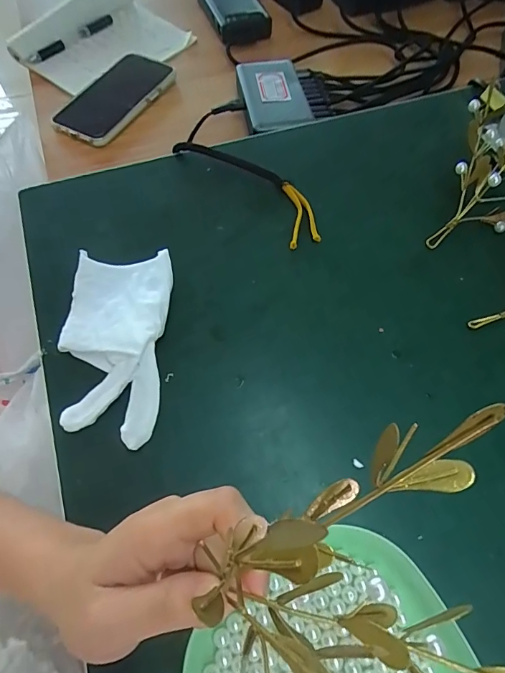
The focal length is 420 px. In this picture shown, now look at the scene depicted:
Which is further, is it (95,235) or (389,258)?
(95,235)

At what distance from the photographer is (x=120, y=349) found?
0.31 meters

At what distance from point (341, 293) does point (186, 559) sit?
24.6 centimetres

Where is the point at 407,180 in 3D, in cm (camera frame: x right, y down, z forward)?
(15.5, -15.6, 42.2)

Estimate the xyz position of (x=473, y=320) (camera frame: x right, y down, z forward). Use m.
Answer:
(0.182, -0.013, 0.346)

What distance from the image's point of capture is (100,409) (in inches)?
11.89

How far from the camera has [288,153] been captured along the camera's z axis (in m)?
0.45

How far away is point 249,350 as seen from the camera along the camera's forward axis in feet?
1.12

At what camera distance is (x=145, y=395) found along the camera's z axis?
0.31 metres

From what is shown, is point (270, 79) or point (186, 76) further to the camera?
point (186, 76)

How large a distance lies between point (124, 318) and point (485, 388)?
0.927 feet

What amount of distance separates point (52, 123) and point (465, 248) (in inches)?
18.41

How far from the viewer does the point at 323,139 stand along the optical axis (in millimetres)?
463

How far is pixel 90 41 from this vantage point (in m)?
0.61

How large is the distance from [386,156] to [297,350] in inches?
9.68

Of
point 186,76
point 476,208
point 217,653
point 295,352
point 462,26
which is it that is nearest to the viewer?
point 217,653

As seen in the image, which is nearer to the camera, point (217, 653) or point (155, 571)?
point (155, 571)

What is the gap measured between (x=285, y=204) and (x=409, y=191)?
0.407ft

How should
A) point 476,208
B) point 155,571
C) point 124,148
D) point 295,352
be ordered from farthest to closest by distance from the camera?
point 124,148 → point 476,208 → point 295,352 → point 155,571

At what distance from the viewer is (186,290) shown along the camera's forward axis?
1.149 feet

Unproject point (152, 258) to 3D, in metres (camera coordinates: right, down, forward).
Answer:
(-0.086, -0.067, 0.362)

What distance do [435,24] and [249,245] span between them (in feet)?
1.72

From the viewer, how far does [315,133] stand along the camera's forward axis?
469 mm
